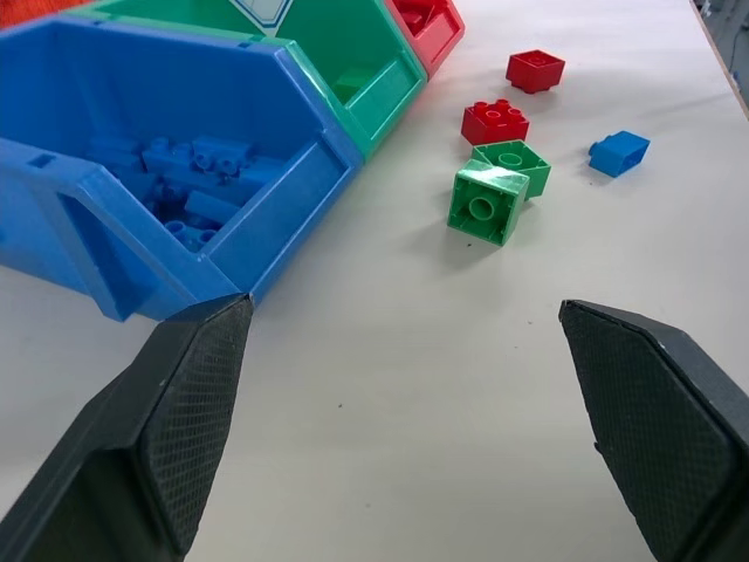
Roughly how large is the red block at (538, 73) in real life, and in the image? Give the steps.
Actual size ≈ 4.2 cm
Endpoints: (509, 64), (559, 80)
Size in the image = √((559 - 509)² + (80 - 64)²) = 52 px
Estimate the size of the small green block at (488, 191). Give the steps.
Actual size ≈ 3.6 cm
Endpoints: (474, 235), (497, 166)
Size in the image = √((497 - 474)² + (235 - 166)²) = 73 px
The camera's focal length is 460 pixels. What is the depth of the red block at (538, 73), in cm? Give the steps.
Distance from the camera = focal length × actual size / size in the image = 460 × 4.2 / 52 = 37.2 cm
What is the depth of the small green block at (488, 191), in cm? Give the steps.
Distance from the camera = focal length × actual size / size in the image = 460 × 3.6 / 73 = 22.7 cm
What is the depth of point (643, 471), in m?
0.072
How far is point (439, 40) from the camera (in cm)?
35.0
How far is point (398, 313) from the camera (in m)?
0.200
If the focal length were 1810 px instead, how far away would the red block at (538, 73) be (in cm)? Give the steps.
Distance from the camera = focal length × actual size / size in the image = 1810 × 4.2 / 52 = 146.2 cm
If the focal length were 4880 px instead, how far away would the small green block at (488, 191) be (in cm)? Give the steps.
Distance from the camera = focal length × actual size / size in the image = 4880 × 3.6 / 73 = 240.7 cm
